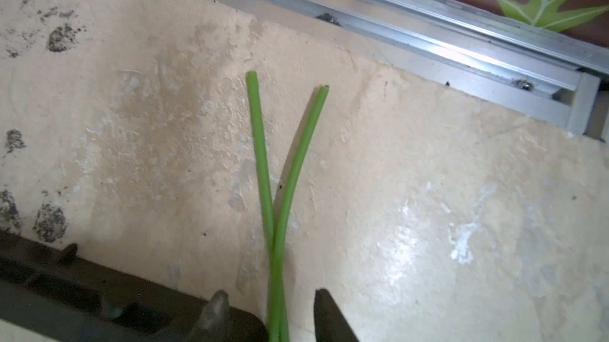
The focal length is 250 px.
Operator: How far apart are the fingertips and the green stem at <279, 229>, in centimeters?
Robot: 3.3
